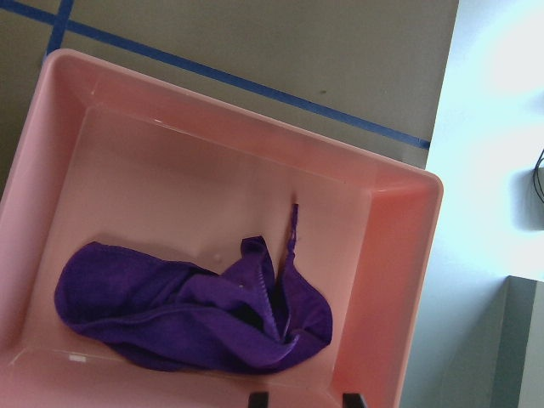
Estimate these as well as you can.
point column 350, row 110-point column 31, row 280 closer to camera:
point column 31, row 280
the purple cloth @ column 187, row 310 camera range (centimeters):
36.5
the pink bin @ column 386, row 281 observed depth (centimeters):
38.4
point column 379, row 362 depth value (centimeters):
36.2
